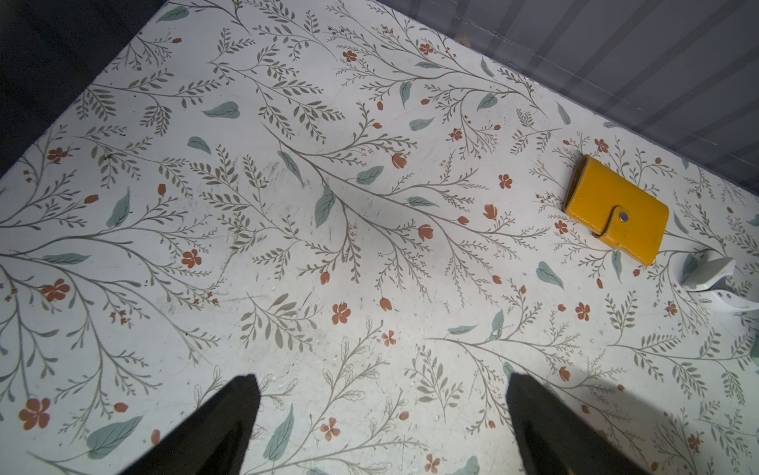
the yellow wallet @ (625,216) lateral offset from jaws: right by 256 mm
